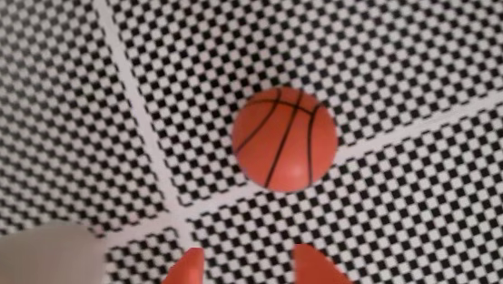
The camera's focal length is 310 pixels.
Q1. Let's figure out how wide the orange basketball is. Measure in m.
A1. 0.055

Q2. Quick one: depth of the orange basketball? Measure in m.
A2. 0.158

